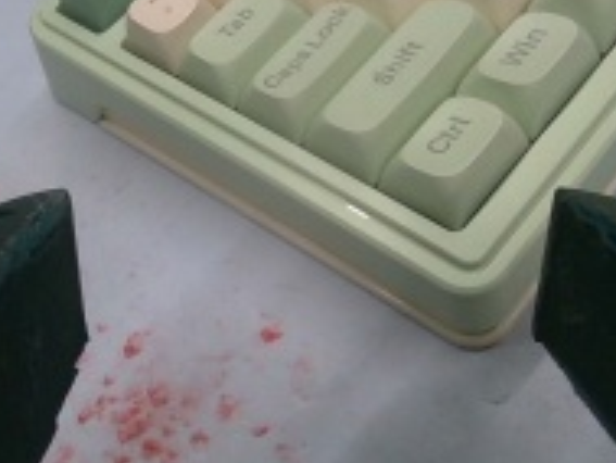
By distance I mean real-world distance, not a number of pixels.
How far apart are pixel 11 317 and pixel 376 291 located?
0.264ft

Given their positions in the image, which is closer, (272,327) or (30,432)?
(30,432)

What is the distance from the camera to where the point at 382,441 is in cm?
13.0

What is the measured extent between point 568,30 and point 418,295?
0.181 feet

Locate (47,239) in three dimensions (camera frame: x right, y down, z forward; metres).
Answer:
(-0.035, 0.001, 0.094)

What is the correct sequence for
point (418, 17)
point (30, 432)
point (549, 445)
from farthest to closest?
point (418, 17) → point (549, 445) → point (30, 432)

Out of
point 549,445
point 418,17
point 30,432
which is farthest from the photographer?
point 418,17

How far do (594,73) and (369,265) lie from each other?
55mm

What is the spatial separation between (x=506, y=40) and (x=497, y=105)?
14 mm

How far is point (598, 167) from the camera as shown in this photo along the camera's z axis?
0.13 m

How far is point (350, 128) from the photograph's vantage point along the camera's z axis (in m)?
0.13

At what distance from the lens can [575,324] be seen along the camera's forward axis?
0.323ft

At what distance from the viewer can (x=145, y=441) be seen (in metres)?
0.14

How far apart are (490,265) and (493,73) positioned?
0.119ft

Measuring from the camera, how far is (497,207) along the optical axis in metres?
0.13

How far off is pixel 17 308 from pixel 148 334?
0.246 ft

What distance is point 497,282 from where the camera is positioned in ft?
0.40

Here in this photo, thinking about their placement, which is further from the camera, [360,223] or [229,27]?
[229,27]

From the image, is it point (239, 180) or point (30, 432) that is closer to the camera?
point (30, 432)

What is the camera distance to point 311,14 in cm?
16.0

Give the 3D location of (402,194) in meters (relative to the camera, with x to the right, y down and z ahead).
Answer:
(0.017, -0.007, 0.131)

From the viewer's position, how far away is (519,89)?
13.0 cm

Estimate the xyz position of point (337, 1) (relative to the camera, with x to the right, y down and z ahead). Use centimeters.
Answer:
(0.6, -5.0, 16.0)
